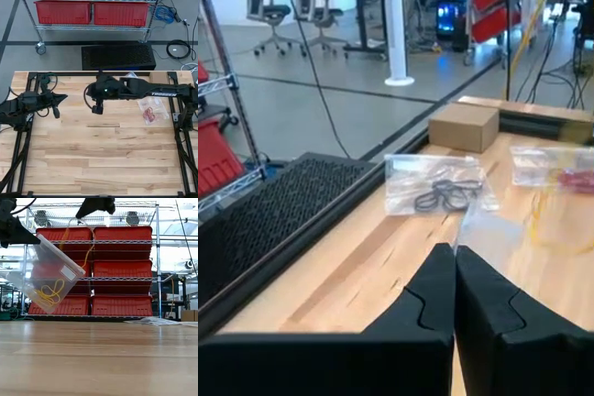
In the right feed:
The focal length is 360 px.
- More than 0.091m wide: is that true of the small cardboard box at (463, 124)? (yes/no)
- yes
